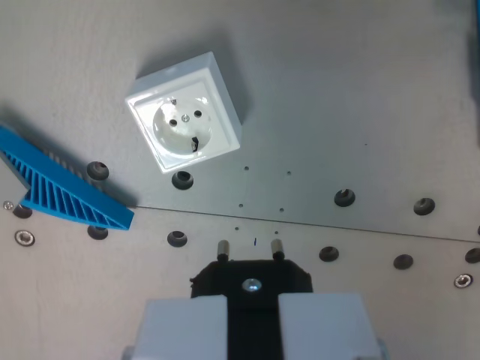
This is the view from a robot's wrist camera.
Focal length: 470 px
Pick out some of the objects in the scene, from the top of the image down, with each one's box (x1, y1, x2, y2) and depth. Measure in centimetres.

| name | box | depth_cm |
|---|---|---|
| white power socket | [126, 52, 242, 173] | 31.9 |
| blue plastic part | [0, 127, 134, 230] | 35.7 |

